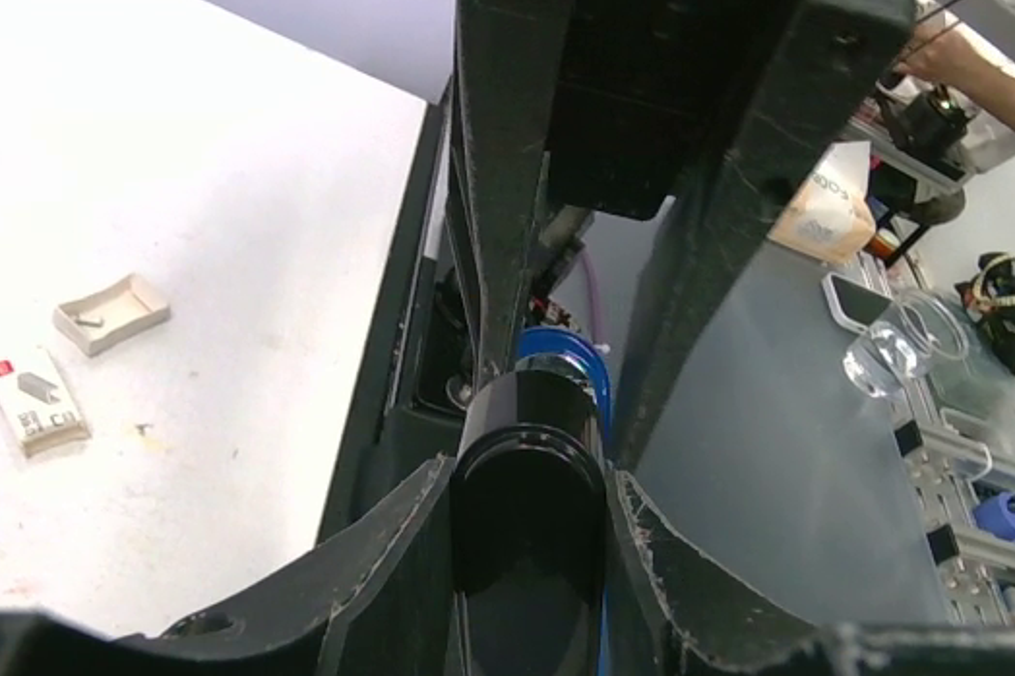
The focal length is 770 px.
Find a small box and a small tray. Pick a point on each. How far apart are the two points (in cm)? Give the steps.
Small box: at (43, 417), depth ~ 38.0 cm
Small tray: at (121, 310), depth ~ 44.8 cm
Offset in the image plane ~ 6.1 cm
Depth offset = 44.8 - 38.0 = 6.8 cm
Distance = sqrt(offset in the image plane**2 + depth offset**2) = sqrt(6.1**2 + 6.8**2) = 9.1 cm
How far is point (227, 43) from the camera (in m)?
0.63
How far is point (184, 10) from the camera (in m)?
0.63
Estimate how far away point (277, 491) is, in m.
0.43
